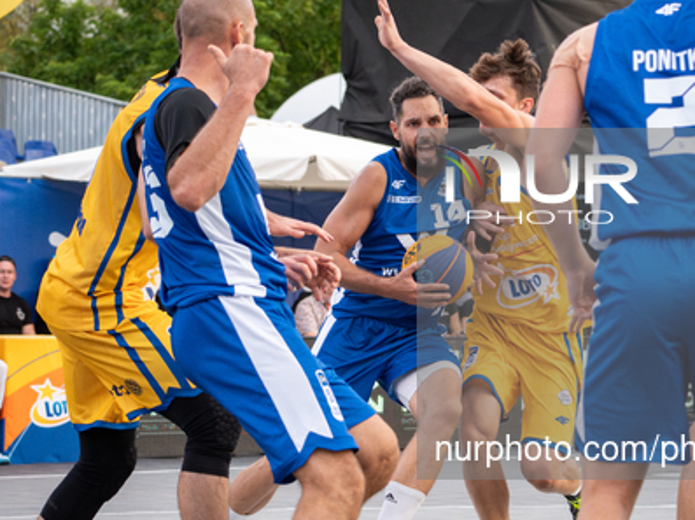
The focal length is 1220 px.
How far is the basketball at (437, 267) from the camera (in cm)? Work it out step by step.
Opposite edges: (408, 248), (471, 283)
Actual span ≈ 31.6 cm
Span in the image = √((471 - 408)² + (283 - 248)²) = 72 px
Depth = focal length · actual span / span in the image = 1220 · 31.6 / 72 = 535.4 cm
